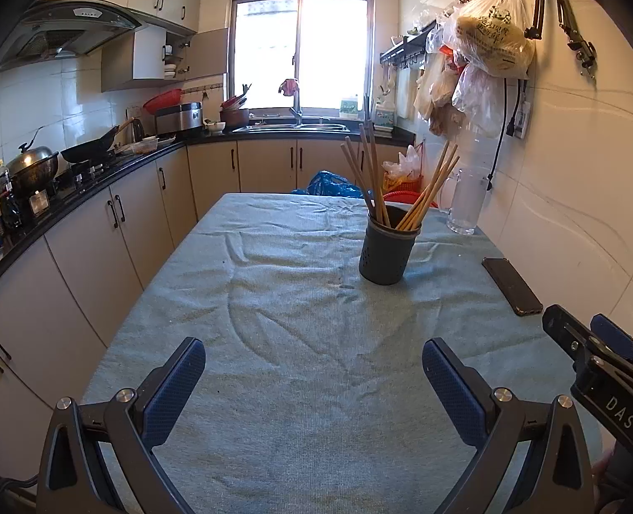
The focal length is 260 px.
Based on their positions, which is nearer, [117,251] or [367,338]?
[367,338]

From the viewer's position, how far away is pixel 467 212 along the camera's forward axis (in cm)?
54.4

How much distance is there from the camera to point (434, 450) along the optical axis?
178mm

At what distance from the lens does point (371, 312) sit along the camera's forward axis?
341mm

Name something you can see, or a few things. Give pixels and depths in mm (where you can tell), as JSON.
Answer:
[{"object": "dark grey utensil holder", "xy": [386, 254], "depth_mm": 361}, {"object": "counter", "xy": [60, 204]}]

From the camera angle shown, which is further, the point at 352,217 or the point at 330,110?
the point at 330,110

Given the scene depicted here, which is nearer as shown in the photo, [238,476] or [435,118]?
[238,476]

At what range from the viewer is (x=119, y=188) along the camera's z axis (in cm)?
84.9

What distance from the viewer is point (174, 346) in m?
0.265

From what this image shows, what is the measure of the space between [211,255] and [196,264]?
35mm

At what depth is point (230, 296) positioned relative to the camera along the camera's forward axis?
348 mm

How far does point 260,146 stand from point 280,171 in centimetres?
20.1

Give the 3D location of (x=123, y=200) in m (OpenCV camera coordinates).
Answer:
(-0.860, -0.261, 0.890)

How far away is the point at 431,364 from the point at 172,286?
1.235 feet

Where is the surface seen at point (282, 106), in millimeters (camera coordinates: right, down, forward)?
(-272, -1239, 1835)

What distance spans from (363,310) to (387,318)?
3.4 centimetres

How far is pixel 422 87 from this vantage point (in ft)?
3.336

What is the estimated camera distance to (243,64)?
5.319 feet
